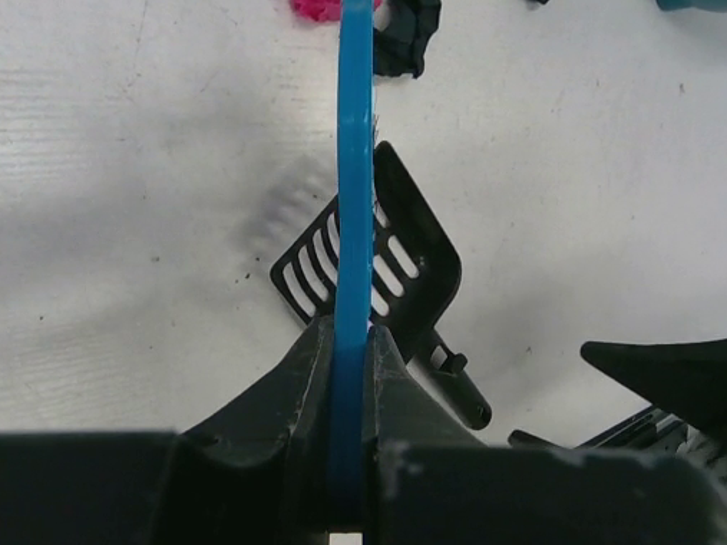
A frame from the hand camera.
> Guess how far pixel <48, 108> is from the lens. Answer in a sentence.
I'd estimate 23.0 centimeters.
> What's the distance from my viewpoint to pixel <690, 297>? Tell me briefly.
60.0 centimeters, roughly.
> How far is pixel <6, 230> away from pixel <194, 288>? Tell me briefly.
Straight line: 8.2 centimeters.
